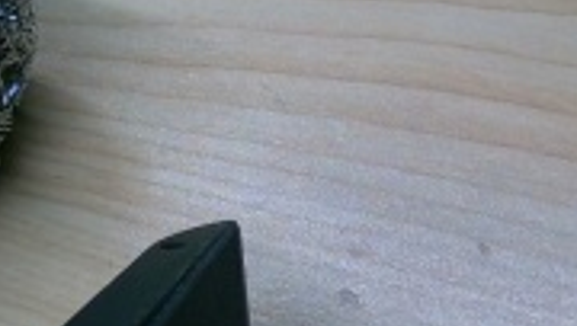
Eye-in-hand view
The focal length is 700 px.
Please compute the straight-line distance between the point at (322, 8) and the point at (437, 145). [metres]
A straight line from the point at (322, 8) to the point at (437, 145) would be 0.040m long.
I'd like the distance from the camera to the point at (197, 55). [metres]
From the lens, the point at (197, 55) is about 0.141m away.
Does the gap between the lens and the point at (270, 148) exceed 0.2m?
No
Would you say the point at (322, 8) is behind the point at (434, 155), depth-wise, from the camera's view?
Yes
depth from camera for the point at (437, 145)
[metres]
The point at (437, 145) sits 0.120m from the camera.
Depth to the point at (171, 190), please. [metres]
The point at (171, 190) has a depth from the camera of 0.124m.
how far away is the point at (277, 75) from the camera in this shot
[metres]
The point at (277, 75) lies at roughly 0.135m from the camera.
